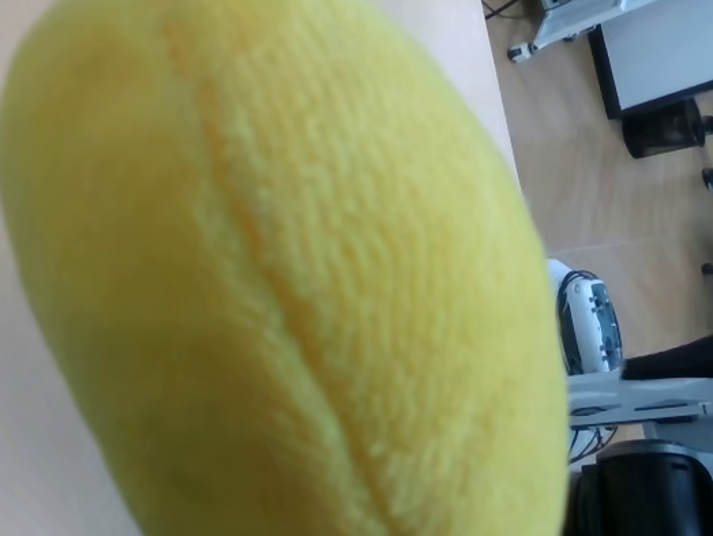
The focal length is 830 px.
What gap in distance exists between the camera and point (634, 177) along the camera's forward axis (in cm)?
364.4

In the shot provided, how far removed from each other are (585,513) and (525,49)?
254.3 centimetres

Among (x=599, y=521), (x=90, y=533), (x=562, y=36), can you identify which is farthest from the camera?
(x=562, y=36)

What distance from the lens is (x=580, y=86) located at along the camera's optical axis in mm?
3331

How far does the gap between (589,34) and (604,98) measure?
27.5cm

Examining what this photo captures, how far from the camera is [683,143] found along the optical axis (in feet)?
12.05

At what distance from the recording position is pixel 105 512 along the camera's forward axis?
433mm

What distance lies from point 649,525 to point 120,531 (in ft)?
1.00

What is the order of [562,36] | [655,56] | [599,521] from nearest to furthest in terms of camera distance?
[599,521]
[562,36]
[655,56]

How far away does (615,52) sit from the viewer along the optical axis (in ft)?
11.72

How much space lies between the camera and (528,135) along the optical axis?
2.83m

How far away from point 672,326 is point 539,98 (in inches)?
51.82

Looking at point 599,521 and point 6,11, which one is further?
point 599,521

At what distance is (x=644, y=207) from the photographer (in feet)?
12.03

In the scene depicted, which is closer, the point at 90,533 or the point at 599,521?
the point at 90,533

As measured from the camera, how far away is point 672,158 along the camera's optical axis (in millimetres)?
4170

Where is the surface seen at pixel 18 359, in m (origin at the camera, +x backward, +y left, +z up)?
(-0.409, 0.167, -0.045)

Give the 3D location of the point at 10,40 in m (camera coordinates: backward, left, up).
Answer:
(-0.441, 0.183, 0.120)

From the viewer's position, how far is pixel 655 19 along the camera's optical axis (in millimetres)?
3458

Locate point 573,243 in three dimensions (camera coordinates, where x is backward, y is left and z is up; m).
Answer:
(-2.961, -0.764, 0.086)

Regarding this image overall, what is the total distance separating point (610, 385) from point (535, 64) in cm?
208.2

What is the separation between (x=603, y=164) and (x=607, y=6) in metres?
0.70

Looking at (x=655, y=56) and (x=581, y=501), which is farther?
(x=655, y=56)
